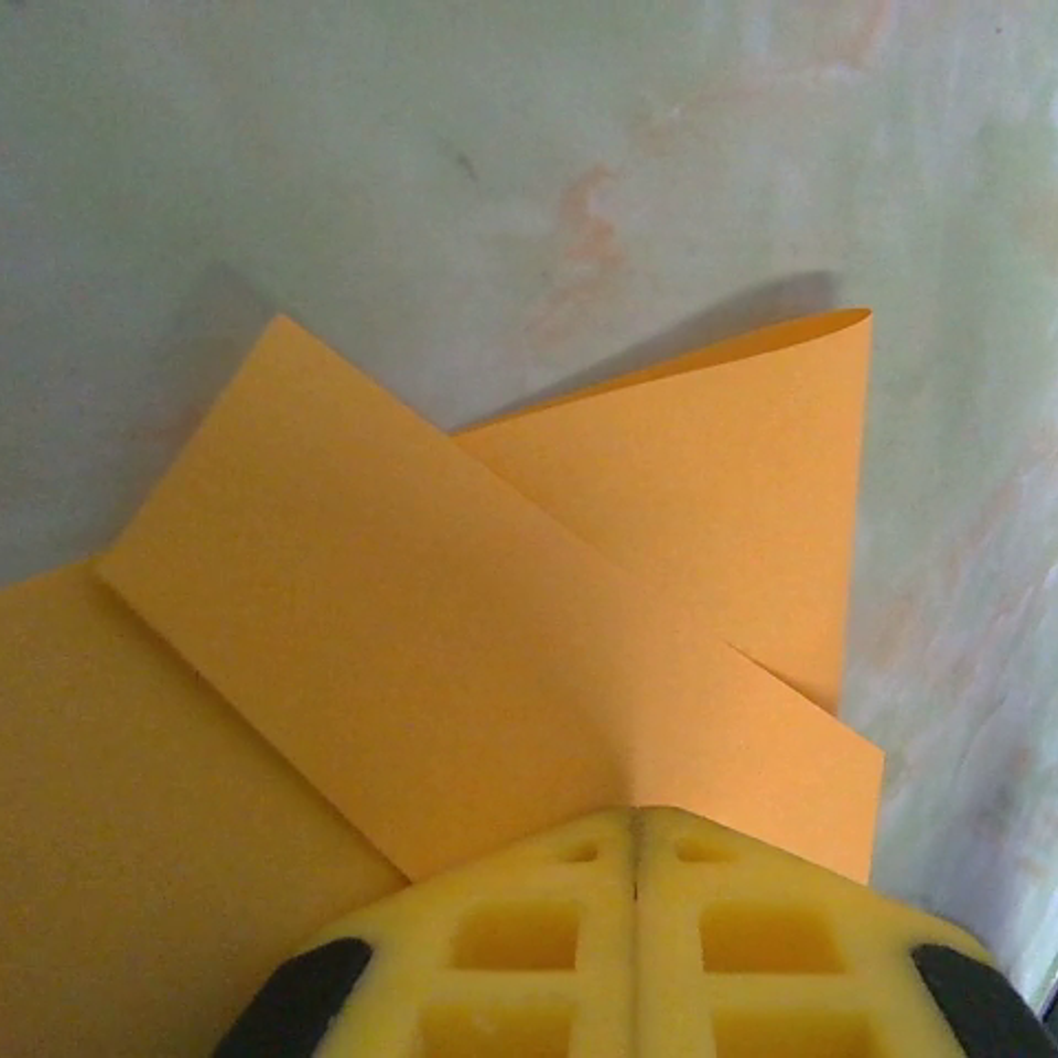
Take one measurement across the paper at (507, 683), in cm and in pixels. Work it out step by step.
Actual size ≈ 3.1 cm
Opposite edges: (386, 853), (601, 554)
Size in the image = √((601 − 386)² + (853 − 554)²) = 368 px
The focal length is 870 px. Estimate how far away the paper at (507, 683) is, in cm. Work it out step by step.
Depth = focal length × actual size / size in the image = 870 × 3.1 / 368 = 7.3 cm
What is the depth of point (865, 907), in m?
0.069
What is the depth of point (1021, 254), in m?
0.140
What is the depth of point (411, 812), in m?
0.072
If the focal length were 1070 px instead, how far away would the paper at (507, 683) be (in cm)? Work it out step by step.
Depth = focal length × actual size / size in the image = 1070 × 3.1 / 368 = 9.0 cm
